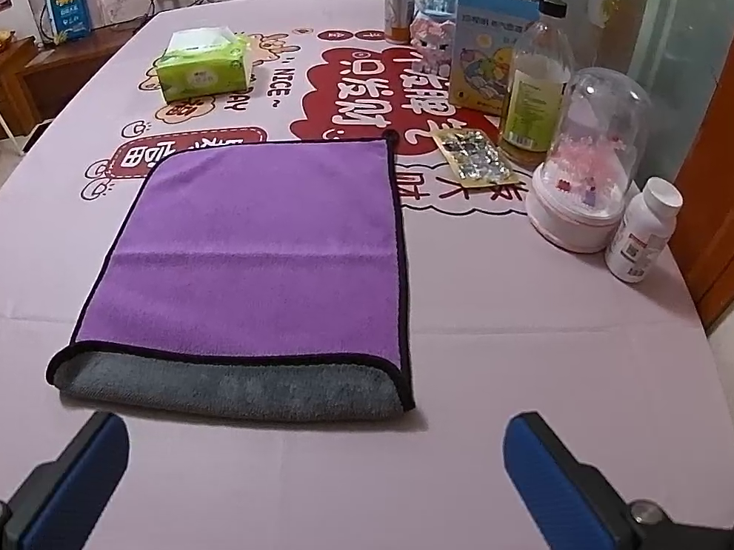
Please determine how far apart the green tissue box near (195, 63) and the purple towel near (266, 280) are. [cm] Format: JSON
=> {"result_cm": 39.6}
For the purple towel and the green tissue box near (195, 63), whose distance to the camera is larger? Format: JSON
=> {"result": "green tissue box"}
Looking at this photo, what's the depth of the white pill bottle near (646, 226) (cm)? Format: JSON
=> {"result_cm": 32.8}
